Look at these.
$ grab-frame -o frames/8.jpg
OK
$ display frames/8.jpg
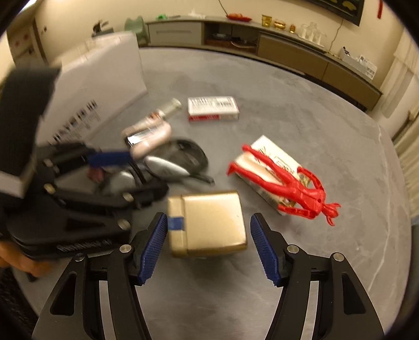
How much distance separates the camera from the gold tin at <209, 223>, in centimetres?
From the lens, the gold tin at <209, 223> is about 11.0 centimetres away.
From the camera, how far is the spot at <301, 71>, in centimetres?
Looking through the camera, the spot at <301, 71> is about 102.9 centimetres away.
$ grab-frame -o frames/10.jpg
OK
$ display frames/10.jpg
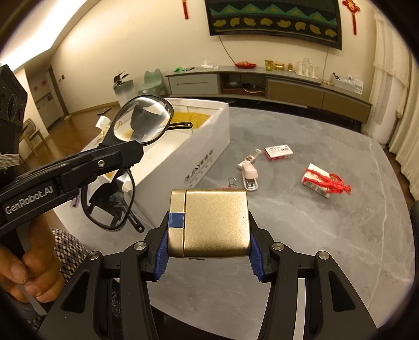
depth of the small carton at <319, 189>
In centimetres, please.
Seen from the camera, the small carton at <319, 189> lies at a depth of 28.7 centimetres.
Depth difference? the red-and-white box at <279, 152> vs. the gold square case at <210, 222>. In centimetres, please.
The extra depth of the red-and-white box at <279, 152> over the gold square case at <210, 222> is 28.4 centimetres.
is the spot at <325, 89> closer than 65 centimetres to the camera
no
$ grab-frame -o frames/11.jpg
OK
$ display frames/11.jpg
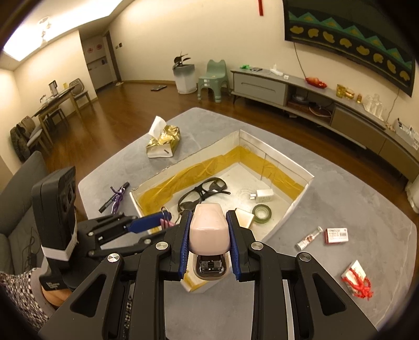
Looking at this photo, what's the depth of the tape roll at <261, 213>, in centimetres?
The depth of the tape roll at <261, 213> is 36.3 centimetres.
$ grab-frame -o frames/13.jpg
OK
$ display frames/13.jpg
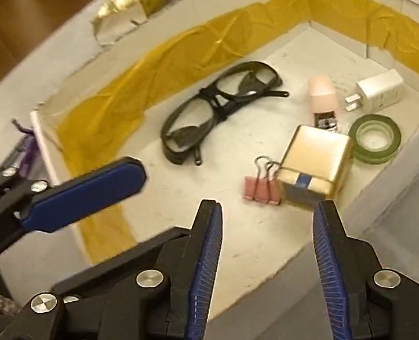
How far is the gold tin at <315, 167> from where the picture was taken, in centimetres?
Measured from the camera, the gold tin at <315, 167> is 25.2 centimetres away.
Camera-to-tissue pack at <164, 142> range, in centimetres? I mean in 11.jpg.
The picture puts the tissue pack at <164, 142> at a depth of 52.3 centimetres.
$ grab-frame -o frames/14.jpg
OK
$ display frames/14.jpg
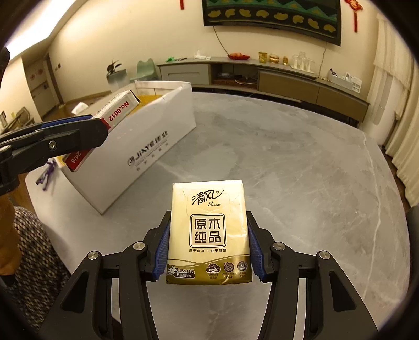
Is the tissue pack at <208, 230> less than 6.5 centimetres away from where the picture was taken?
no
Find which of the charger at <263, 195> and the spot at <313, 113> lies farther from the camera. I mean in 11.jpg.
Depth comparison of the charger at <263, 195> and the spot at <313, 113>: the farther is the spot at <313, 113>.
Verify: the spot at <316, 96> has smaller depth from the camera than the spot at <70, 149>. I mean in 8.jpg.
no
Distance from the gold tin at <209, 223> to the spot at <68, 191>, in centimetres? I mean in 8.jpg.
The Euclidean distance from the spot at <68, 191> to the gold tin at <209, 223> measures 10.1 centimetres.
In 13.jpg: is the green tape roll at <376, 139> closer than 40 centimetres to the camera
yes
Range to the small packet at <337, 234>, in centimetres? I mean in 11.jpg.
The small packet at <337, 234> is at a depth of 27.6 centimetres.
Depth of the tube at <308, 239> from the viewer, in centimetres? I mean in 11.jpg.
Looking through the camera, the tube at <308, 239> is about 29.5 centimetres away.
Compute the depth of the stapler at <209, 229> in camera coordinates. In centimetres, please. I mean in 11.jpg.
Measured from the camera, the stapler at <209, 229> is 8.6 centimetres away.
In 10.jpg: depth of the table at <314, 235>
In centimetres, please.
The z-distance from the camera to the table at <314, 235> is 23.3 centimetres.
